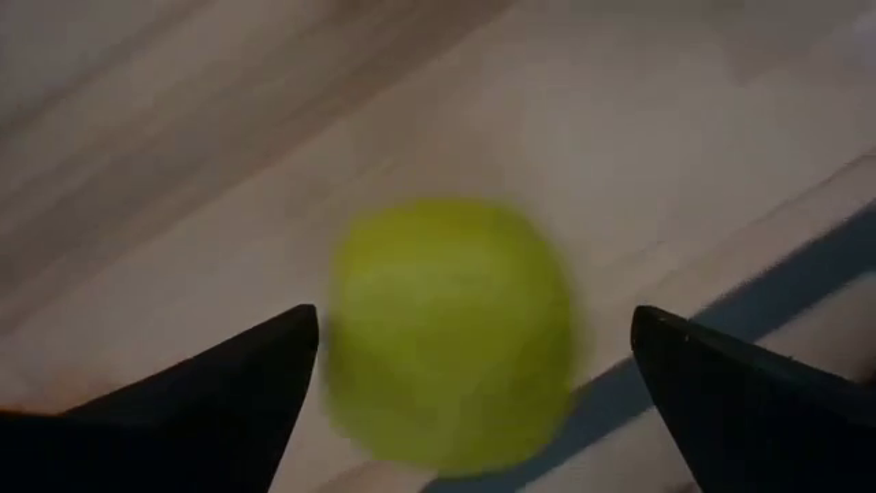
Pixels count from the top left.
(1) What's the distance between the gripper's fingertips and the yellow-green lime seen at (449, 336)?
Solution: 0.4 in
